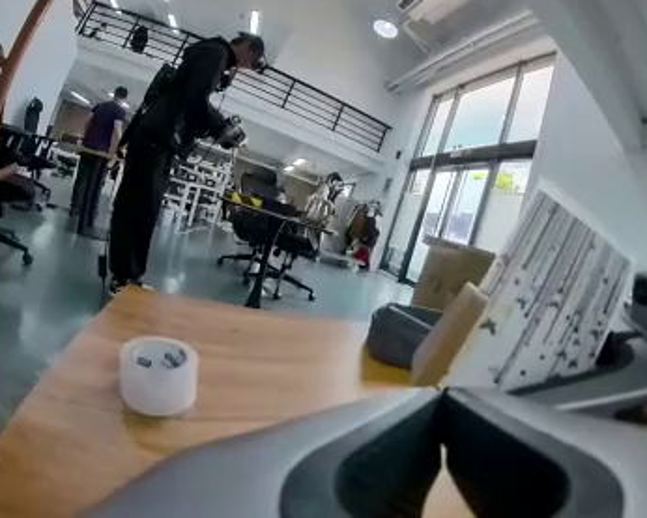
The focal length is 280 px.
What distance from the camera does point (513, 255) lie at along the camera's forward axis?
5.03 inches

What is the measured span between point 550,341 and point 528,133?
424.7 cm

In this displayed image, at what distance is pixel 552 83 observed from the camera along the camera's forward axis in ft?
8.057

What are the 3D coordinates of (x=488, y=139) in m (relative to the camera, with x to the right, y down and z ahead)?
(2.461, -1.928, 3.652)

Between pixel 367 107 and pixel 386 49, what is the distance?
142.3 cm

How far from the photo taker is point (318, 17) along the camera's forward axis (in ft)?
15.873

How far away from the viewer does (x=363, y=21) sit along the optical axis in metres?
4.984

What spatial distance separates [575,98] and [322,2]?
514.4 centimetres

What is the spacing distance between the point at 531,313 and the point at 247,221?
2925mm

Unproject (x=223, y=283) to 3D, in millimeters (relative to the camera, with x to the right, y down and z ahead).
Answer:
(-885, 211, 2619)

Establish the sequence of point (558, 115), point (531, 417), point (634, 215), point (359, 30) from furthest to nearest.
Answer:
point (359, 30), point (558, 115), point (634, 215), point (531, 417)

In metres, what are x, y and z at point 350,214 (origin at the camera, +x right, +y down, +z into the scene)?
(0.547, -0.953, 6.037)

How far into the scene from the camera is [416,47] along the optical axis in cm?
517.2

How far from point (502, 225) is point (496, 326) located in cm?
379.3

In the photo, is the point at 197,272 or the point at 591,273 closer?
the point at 591,273

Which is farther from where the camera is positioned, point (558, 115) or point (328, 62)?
point (328, 62)

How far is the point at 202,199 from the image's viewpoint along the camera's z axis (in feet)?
16.611

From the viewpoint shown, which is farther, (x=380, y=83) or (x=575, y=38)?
(x=380, y=83)

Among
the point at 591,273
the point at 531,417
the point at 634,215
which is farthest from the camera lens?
the point at 634,215

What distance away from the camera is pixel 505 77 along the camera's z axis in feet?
11.438

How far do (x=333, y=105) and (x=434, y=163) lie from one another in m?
2.564

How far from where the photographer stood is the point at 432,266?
9.317 ft

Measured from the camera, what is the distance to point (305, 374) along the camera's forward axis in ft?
1.802
